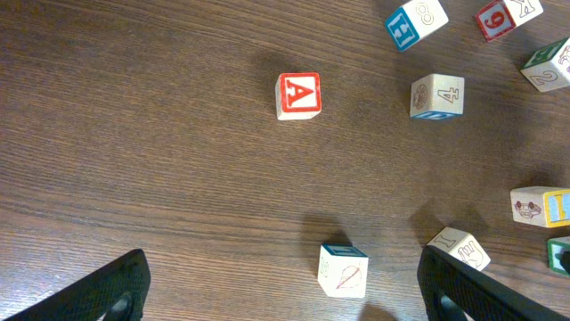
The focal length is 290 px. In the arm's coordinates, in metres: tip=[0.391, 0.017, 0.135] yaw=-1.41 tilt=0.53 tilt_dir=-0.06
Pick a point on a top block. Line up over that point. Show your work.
Top block: pixel (419, 18)
Where the gripper would land: (262, 211)
Gap right in the picture: about 0.121 m
Gap up in the picture: about 0.157 m
Picture right, in the arm's axes = (cos(yaw), sin(yaw)) = (cos(-1.41), sin(-1.41)) = (0.160, -0.987)
Picture up, in the arm's axes = (-sin(yaw), cos(yaw)) = (0.987, 0.160)
Move = gap right * picture right + gap up * picture up = 0.121 * (0.160, -0.987) + 0.157 * (0.987, 0.160) = (0.174, -0.094) m
Target = tip + move = (0.391, 0.017) + (0.174, -0.094) = (0.565, -0.077) m
Distance to move = sqrt(0.174^2 + (-0.094)^2) = 0.198 m
Lined up already (within 0.02 m)? 0.198 >= 0.02, so no
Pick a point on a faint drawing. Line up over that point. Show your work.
Faint drawing: pixel (529, 209)
Where the gripper would land: (262, 211)
Gap right in the picture: about 0.236 m
Gap up in the picture: about 0.001 m
Picture right, in the arm's axes = (cos(yaw), sin(yaw)) = (cos(-1.41), sin(-1.41)) = (0.160, -0.987)
Picture up, in the arm's axes = (-sin(yaw), cos(yaw)) = (0.987, 0.160)
Move = gap right * picture right + gap up * picture up = 0.236 * (0.160, -0.987) + 0.001 * (0.987, 0.160) = (0.039, -0.233) m
Target = tip + move = (0.391, 0.017) + (0.039, -0.233) = (0.430, -0.216) m
Distance to move = sqrt(0.039^2 + (-0.233)^2) = 0.236 m
Lined up already (within 0.02 m)? 0.236 >= 0.02, so no
